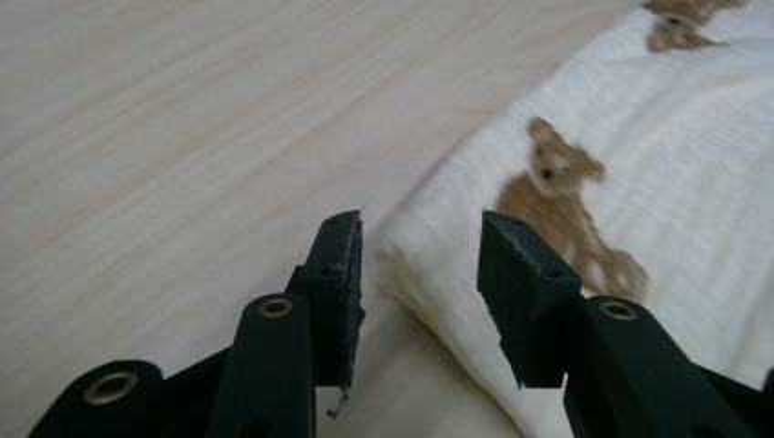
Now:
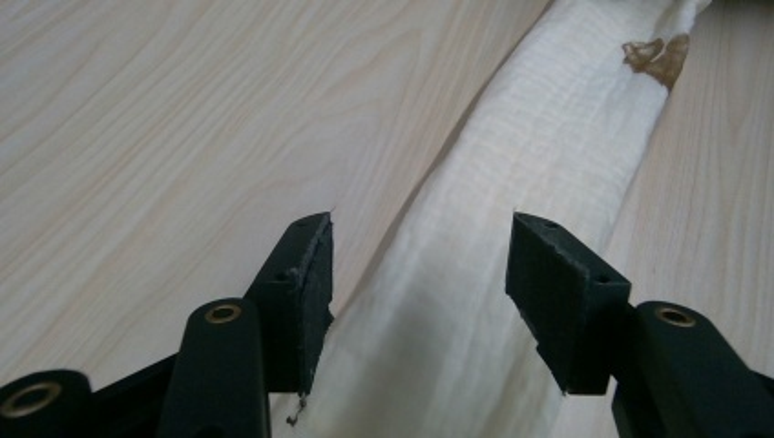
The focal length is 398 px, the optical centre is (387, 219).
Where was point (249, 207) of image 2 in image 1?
[431, 122]
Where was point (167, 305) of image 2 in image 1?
[351, 180]
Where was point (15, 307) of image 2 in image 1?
[237, 149]
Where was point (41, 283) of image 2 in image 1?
[257, 137]
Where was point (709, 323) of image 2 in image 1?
on the gripper
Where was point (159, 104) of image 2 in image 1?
[368, 26]
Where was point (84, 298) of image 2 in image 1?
[288, 157]
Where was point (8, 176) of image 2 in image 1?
[245, 53]
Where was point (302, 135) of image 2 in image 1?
[486, 77]
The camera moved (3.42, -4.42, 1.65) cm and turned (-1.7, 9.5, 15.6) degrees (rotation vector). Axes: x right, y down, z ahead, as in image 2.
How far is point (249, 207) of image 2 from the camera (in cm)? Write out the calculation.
In image 1: (431, 122)
Lens distortion: small
Corrected for the turn = (431, 122) rotated by (1.7, -9.5, -15.6) degrees = (336, 110)
Parallax in y = 110 − 207 = -97 px
Pixels from centre = 110 − 219 = -109 px
Depth = (focal length × move down − pixels from centre × move ahead) / parallax = (398 × (-4.42) − (-109) × 1.65) / (-97) = (-1759.16 − (-179.85)) / (-97) = -1579.31 / (-97) = 16.3 cm
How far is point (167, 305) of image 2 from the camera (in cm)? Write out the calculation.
In image 1: (351, 180)
Lens distortion: small
Corrected for the turn = (351, 180) rotated by (1.7, -9.5, -15.6) degrees = (272, 187)
Parallax in y = 187 − 305 = -118 px
Pixels from centre = 187 − 219 = -32 px
Depth = (focal length × move down − pixels from centre × move ahead) / parallax = (398 × (-4.42) − (-32) × 1.65) / (-118) = (-1759.16 − (-52.8)) / (-118) = -1706.36 / (-118) = 14.5 cm
